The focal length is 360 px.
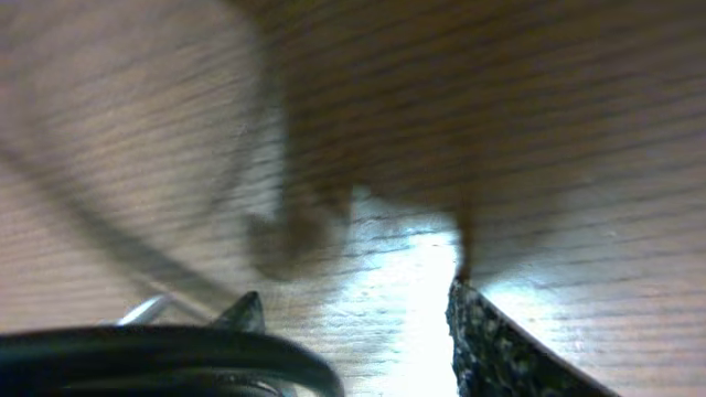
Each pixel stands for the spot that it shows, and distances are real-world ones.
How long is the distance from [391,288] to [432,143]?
0.043 metres

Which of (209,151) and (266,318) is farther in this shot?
(266,318)

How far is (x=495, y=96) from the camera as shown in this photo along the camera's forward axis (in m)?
0.070

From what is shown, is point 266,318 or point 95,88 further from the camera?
point 266,318

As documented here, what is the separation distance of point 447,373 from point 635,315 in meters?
0.052

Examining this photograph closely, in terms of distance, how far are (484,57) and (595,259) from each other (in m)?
0.053

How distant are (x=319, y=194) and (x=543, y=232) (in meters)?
0.053

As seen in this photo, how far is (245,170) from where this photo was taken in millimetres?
90

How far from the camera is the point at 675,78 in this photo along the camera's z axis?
0.207 feet

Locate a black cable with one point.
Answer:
(166, 355)

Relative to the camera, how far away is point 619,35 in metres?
0.062

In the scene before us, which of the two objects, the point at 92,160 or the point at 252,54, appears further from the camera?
the point at 92,160

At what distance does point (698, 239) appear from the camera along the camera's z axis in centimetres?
7.5

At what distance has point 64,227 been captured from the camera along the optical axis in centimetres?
11.5

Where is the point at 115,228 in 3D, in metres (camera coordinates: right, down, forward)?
(-0.073, 0.010, 0.110)

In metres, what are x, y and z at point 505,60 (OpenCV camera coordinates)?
(0.029, -0.026, 0.067)

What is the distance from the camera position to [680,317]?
0.084m

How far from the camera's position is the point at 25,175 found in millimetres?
108
